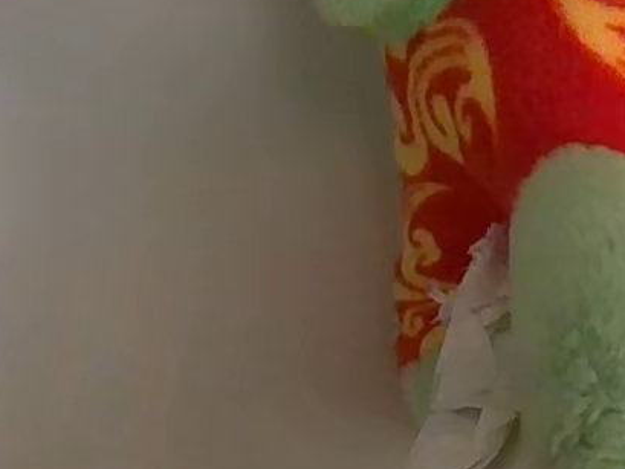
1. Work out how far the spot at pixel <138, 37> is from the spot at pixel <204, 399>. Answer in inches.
Straight line: 2.8 in.
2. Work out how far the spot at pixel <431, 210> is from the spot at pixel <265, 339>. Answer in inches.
Straight line: 1.7 in.
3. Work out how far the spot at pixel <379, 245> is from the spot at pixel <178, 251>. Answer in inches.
Straight line: 1.4 in.
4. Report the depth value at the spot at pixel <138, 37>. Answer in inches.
Looks like 7.6 in.
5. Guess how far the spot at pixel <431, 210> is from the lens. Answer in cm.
The camera is 13.8 cm from the spot at pixel <431, 210>.
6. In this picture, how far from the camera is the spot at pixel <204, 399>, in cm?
That's 16.0 cm.
